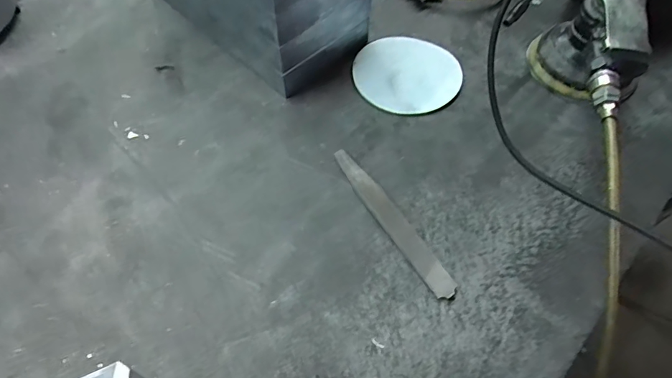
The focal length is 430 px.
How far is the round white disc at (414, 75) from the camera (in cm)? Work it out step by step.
Edge pixels: (352, 75), (463, 75)
Real size ≈ 12.4 cm
Size in pixels = 463 - 352 = 111 px
Depth = focal length · real size / size in pixels = 430 · 12.4 / 111 = 48.0 cm
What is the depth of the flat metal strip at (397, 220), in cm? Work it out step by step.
Edge pixels: (338, 150), (451, 297)
Real size ≈ 16.3 cm
Size in pixels = √((451 - 338)² + (297 - 150)²) = 185 px
Depth = focal length · real size / size in pixels = 430 · 16.3 / 185 = 37.9 cm
